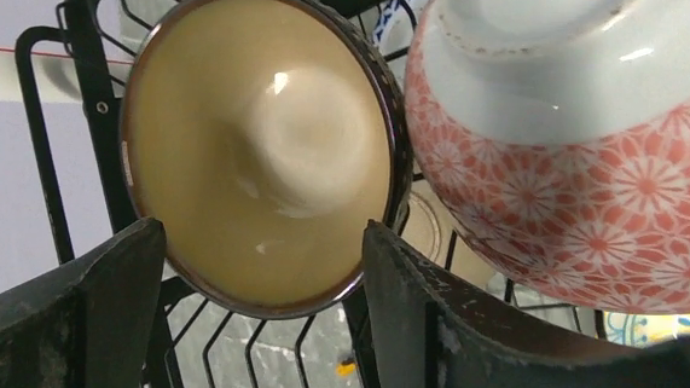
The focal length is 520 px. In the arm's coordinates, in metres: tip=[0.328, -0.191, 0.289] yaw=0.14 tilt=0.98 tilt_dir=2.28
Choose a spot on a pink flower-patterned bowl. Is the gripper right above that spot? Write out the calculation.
Pink flower-patterned bowl: at (603, 63)
Spot straight below the gripper: (337, 205)
Offset right in the picture ≈ 0.082 m
Offset up in the picture ≈ 0.042 m
Picture right, in the arm's axes = (cos(yaw), sin(yaw)) = (cos(0.14), sin(0.14)) = (0.990, 0.140)
Picture up, in the arm's axes = (-sin(yaw), cos(yaw)) = (-0.140, 0.990)
Move = offset right · picture right + offset up · picture up = 0.082 · (0.990, 0.140) + 0.042 · (-0.140, 0.990) = (0.075, 0.053) m
Goal = tip + move = (0.328, -0.191) + (0.075, 0.053) = (0.403, -0.138) m
Distance to move = √(0.075² + 0.053²) = 0.092 m
Lined up (within 0.02 m)? 0.092 ≥ 0.02, so no
